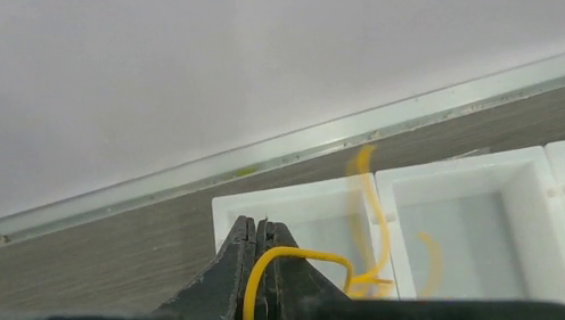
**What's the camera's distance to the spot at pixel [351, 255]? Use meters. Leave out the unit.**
0.413

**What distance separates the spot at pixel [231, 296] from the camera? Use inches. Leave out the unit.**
3.4

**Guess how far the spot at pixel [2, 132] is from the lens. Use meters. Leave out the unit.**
0.352

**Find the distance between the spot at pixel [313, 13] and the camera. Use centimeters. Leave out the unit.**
32.1

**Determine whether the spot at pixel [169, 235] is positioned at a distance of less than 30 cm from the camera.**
No

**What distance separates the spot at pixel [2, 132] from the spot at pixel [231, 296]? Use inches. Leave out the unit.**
13.1

